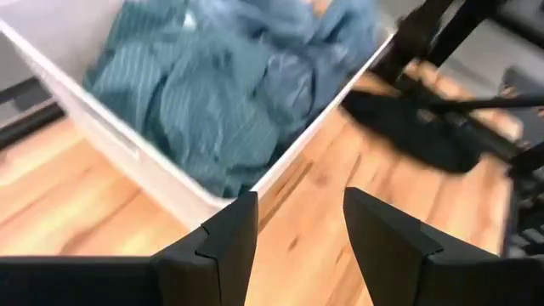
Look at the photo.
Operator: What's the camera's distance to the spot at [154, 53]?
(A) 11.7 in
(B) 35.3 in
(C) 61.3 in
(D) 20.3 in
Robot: A
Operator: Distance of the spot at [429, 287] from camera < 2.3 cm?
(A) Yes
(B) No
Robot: B
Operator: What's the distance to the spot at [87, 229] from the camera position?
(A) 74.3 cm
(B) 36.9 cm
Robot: B
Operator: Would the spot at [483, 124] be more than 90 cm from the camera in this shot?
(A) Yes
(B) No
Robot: B
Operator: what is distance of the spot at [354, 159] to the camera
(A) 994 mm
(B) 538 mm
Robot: B
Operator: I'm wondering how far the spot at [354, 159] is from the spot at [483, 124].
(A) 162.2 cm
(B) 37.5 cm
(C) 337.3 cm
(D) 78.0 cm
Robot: B
